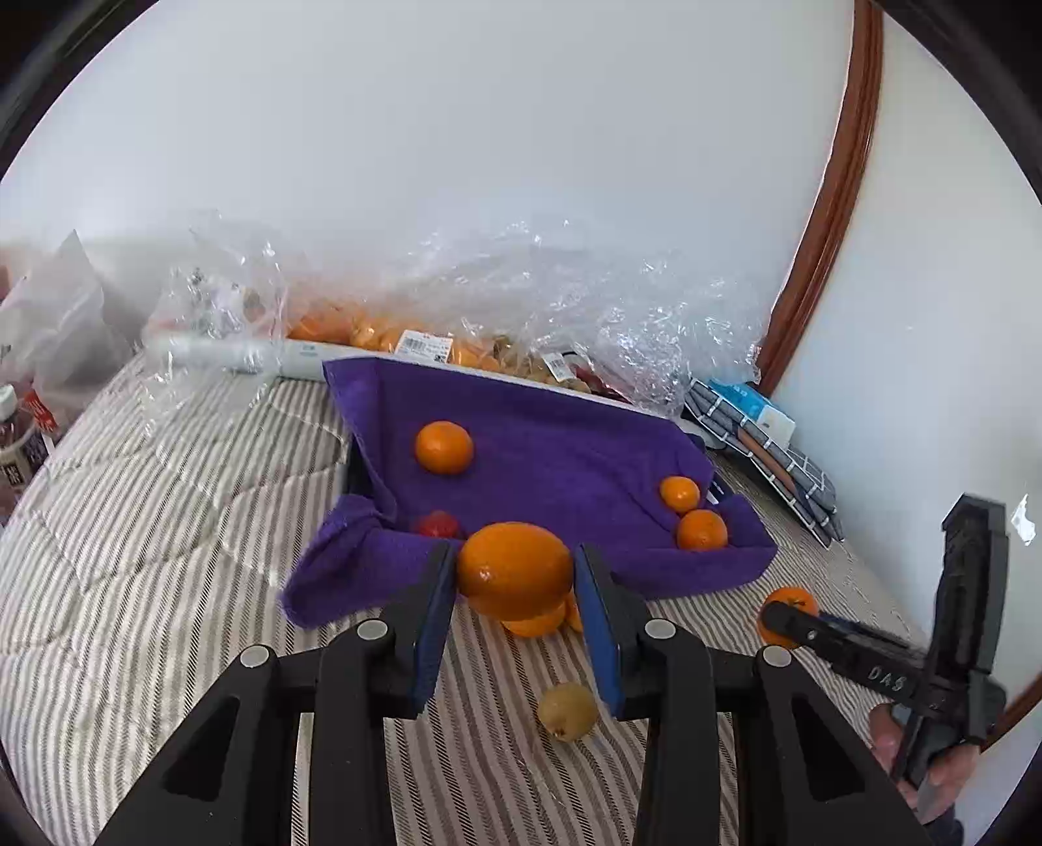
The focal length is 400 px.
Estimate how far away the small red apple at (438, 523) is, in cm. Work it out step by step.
True size ≈ 2.5 cm
Edge pixels: (414, 522), (460, 525)
Apparent size = √((460 − 414)² + (525 − 522)²) = 46 px
Depth = focal length × true size ÷ apparent size = 400 × 2.5 ÷ 46 = 21.7 cm
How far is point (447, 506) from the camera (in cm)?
25.3
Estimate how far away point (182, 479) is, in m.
0.19
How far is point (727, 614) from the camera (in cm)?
25.0
